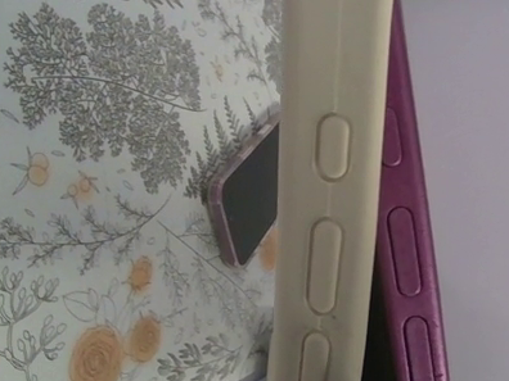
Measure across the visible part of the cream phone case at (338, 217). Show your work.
Physical size ≈ 1.2 cm
Edge pixels: (278, 215), (375, 219)
Size in the image = √((375 - 278)² + (219 - 215)²) = 97 px
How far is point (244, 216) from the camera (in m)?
0.414
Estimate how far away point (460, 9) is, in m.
0.767
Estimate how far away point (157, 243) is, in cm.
33.8
